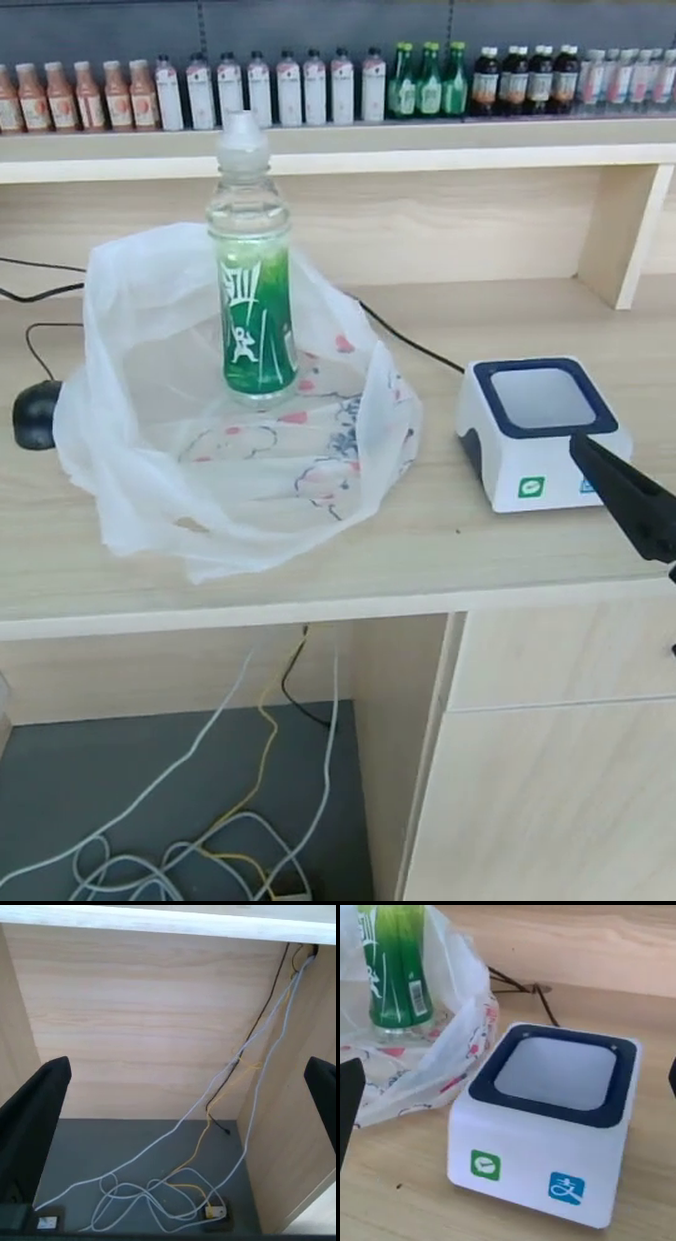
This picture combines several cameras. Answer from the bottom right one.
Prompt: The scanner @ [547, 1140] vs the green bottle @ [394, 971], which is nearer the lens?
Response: The scanner.

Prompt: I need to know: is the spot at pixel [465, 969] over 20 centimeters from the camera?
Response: Yes.

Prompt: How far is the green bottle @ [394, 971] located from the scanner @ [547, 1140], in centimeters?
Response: Around 27.6 centimeters.

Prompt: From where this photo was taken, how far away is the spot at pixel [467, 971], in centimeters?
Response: Around 42.2 centimeters.

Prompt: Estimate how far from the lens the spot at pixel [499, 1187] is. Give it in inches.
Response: Around 9.0 inches.

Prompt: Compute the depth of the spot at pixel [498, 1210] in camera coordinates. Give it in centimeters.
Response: Around 23.5 centimeters.

